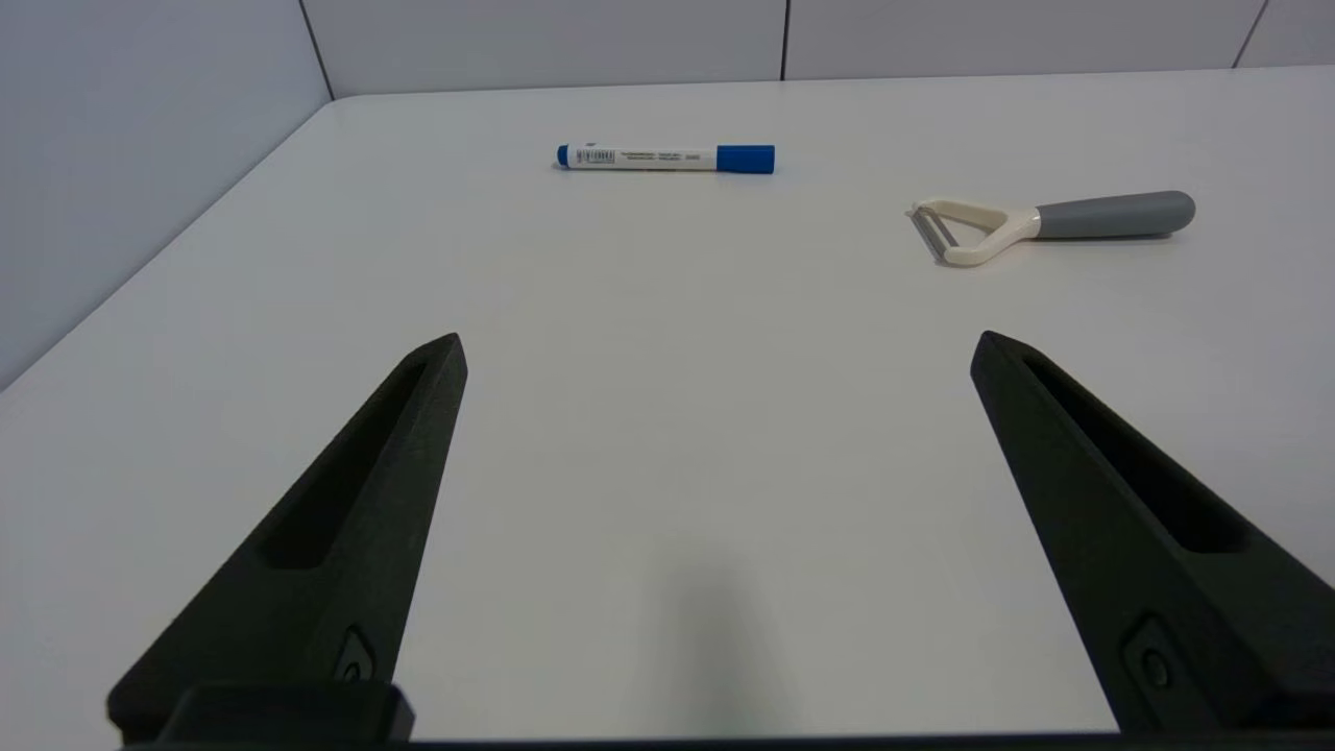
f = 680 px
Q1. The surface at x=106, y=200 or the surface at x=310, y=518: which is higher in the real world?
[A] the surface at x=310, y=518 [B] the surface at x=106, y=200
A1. [A] the surface at x=310, y=518

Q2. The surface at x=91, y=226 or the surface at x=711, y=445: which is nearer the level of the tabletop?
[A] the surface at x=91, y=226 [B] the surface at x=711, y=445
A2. [B] the surface at x=711, y=445

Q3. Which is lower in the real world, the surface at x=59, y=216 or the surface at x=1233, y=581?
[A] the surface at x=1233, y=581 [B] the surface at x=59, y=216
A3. [B] the surface at x=59, y=216

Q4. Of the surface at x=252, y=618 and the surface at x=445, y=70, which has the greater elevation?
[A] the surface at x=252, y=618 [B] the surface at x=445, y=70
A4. [A] the surface at x=252, y=618

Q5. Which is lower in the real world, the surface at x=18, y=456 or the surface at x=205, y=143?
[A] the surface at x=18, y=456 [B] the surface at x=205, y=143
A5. [A] the surface at x=18, y=456

